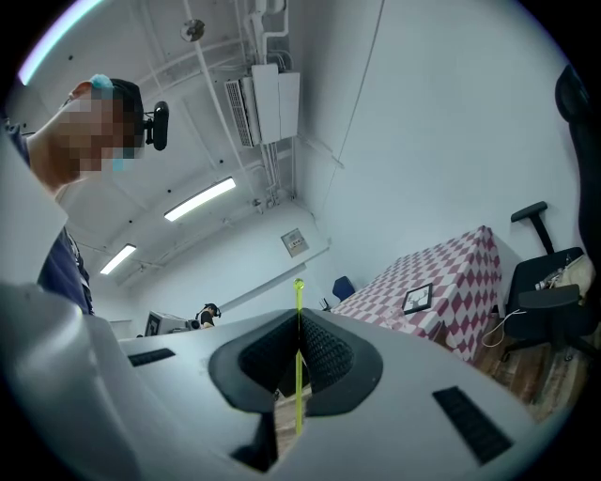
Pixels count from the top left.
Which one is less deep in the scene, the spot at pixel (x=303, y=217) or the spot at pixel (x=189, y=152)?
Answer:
the spot at pixel (x=189, y=152)
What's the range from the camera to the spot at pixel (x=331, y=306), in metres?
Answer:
2.88 meters
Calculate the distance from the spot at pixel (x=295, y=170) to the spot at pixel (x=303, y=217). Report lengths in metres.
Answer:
1.16 meters
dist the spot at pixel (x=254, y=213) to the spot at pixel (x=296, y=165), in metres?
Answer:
1.56 meters
